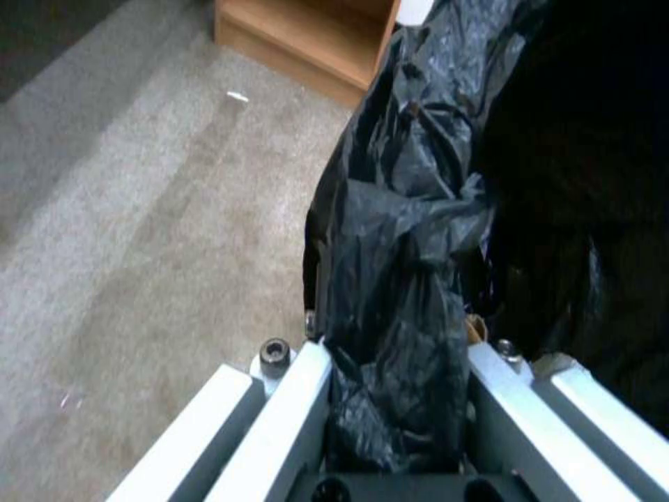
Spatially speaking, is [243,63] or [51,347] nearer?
[51,347]

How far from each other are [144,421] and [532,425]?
1.545 feet

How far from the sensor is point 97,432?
405 mm

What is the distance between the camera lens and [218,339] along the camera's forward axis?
19.86 inches

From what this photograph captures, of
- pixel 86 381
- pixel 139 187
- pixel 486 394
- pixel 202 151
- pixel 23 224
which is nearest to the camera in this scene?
pixel 486 394

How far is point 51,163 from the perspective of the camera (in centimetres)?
55.9

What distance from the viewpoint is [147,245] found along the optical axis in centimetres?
53.9

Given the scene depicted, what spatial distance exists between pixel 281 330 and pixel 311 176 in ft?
0.907

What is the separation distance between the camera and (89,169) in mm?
574

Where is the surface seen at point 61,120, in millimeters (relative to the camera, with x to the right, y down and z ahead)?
(-483, -173, 605)

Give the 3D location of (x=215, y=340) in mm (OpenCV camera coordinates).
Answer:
(-173, 99, 502)

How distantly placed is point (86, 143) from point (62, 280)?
0.218 m

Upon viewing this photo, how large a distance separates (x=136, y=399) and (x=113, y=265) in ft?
0.535

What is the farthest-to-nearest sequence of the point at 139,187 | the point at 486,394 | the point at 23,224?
the point at 139,187 > the point at 23,224 > the point at 486,394

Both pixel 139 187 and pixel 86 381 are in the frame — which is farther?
pixel 139 187

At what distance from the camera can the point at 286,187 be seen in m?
0.686

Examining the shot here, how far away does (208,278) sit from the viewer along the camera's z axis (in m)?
0.544

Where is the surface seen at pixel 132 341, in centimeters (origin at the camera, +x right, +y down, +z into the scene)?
(-27.4, 9.3, 46.5)

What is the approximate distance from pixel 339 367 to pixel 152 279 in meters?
0.509

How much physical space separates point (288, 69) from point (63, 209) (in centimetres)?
53.3

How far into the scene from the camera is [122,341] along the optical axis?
0.461 m

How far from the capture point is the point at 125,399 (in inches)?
16.95

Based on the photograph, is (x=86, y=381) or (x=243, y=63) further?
(x=243, y=63)
